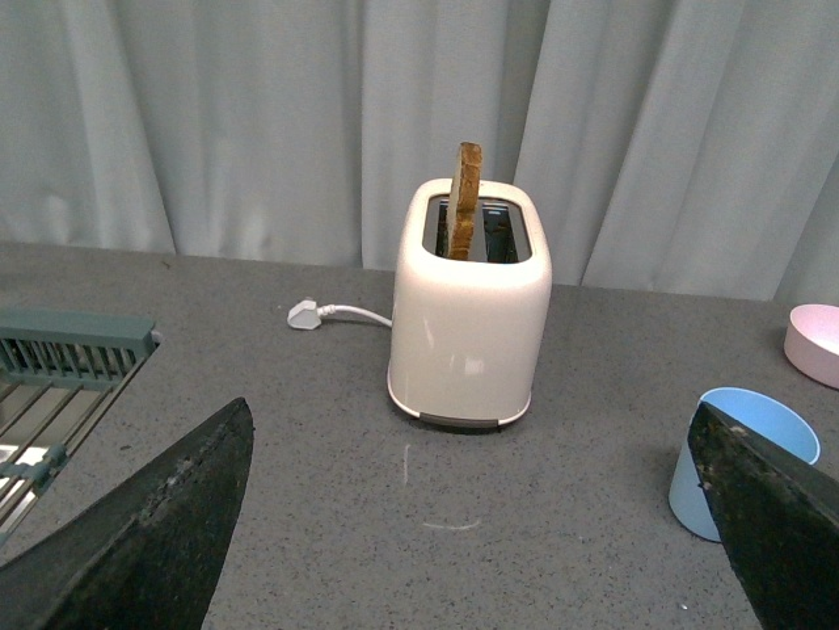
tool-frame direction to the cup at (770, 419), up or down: Down.
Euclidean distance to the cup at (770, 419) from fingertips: 39.8 centimeters.
